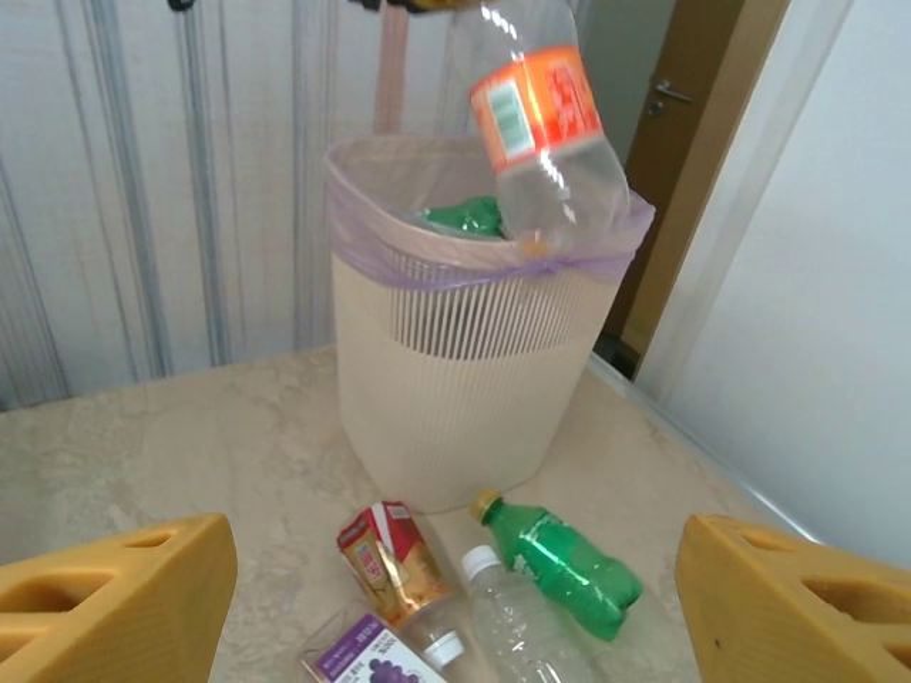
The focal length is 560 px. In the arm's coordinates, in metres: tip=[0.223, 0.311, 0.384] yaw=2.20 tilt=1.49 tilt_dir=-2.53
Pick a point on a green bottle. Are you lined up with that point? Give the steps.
Green bottle: at (592, 584)
Spot straight below the gripper: below the image
Error right in the image ≈ 0.160 m
Error up in the image ≈ 0.225 m
Image right, in the arm's axes = (cos(yaw), sin(yaw)) = (cos(2.20), sin(2.20)) = (-0.589, 0.808)
Image up, in the arm's axes = (-sin(yaw), cos(yaw)) = (-0.808, -0.589)
Move = error right × image right + error up × image up = 0.160 × (-0.589, 0.808) + 0.225 × (-0.808, -0.589) = (-0.276, -0.003) m
Target = tip + move = (0.223, 0.311) + (-0.276, -0.003) = (-0.053, 0.308) m
Distance to move = √((-0.276)² + (-0.003)²) = 0.276 m
Lined up (within 0.02 m)? 0.276 ≥ 0.02, so no
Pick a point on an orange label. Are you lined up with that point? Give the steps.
Orange label: at (533, 107)
Spot straight below the gripper: below the image
Error right in the image ≈ 0.027 m
Error up in the image ≈ 0.205 m
Image right, in the arm's axes = (cos(yaw), sin(yaw)) = (cos(2.20), sin(2.20)) = (-0.589, 0.808)
Image up, in the arm's axes = (-sin(yaw), cos(yaw)) = (-0.808, -0.589)
Move = error right × image right + error up × image up = 0.027 × (-0.589, 0.808) + 0.205 × (-0.808, -0.589) = (-0.182, -0.099) m
Target = tip + move = (0.223, 0.311) + (-0.182, -0.099) = (0.041, 0.212) m
Distance to move = √((-0.182)² + (-0.099)²) = 0.207 m
Lined up (within 0.02 m)? 0.207 ≥ 0.02, so no
